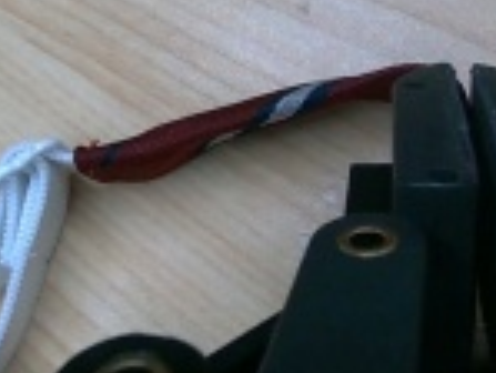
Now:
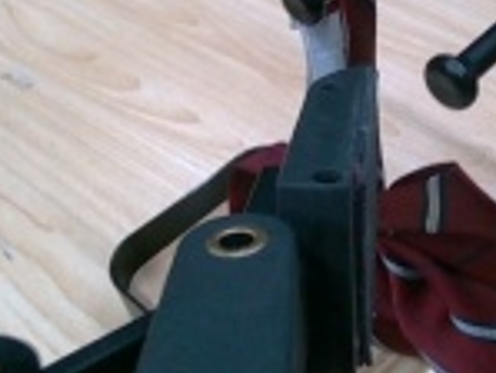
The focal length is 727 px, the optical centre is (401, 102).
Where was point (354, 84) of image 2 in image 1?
on the gripper
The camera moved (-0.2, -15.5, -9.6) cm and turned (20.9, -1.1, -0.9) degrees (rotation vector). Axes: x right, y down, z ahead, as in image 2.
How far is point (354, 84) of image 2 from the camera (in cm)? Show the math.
Same point in image 1: it moves with the camera, so can't triangulate
Estimated depth ≈ 9.9 cm
